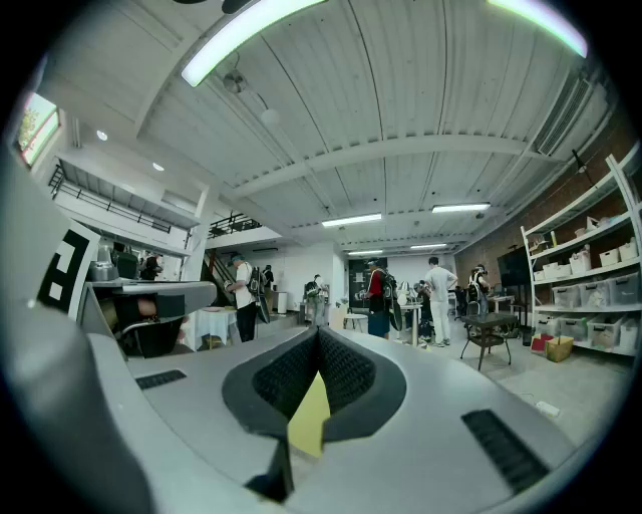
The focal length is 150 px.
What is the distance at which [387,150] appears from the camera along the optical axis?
1.52m

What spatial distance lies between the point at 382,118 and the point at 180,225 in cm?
294.5

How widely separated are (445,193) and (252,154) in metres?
3.41

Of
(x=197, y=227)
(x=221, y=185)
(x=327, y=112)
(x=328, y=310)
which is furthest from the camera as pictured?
(x=328, y=310)

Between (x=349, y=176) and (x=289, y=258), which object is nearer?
(x=349, y=176)

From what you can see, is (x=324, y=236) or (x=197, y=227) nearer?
(x=197, y=227)

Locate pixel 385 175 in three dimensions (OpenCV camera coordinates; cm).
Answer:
(103.1, -126.1, 214.2)

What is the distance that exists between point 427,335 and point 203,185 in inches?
196.56

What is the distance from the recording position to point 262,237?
15.489 feet

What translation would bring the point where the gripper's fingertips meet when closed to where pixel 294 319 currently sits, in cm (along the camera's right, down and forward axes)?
(-77.0, 188.1, 417.0)

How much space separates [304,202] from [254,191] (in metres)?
1.04

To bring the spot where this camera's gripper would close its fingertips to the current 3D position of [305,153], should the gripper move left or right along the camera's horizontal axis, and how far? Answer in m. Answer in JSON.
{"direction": "left", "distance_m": 0.200}

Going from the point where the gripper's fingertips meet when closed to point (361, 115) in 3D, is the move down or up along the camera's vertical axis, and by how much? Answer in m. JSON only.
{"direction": "up", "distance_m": 1.568}

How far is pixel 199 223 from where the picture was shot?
5.576 ft

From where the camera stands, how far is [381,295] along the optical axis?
2.13 meters

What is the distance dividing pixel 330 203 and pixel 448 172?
2.11 m

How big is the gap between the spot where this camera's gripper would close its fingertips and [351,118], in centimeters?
201.5

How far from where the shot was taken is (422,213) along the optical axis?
120.70 inches

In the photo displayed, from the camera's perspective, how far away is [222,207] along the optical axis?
5.74 metres

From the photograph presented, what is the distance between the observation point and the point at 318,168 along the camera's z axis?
1896 mm

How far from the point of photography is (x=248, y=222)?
5521 mm

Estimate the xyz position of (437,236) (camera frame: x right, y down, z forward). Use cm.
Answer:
(388.9, -60.6, 429.5)

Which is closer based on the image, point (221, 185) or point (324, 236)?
point (221, 185)

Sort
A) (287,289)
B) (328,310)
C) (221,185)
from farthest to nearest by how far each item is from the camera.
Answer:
1. (287,289)
2. (328,310)
3. (221,185)

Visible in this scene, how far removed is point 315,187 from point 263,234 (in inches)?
112.18

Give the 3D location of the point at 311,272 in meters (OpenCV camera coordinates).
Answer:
(-0.302, 0.592, 4.990)

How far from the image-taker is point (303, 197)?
9.388 feet
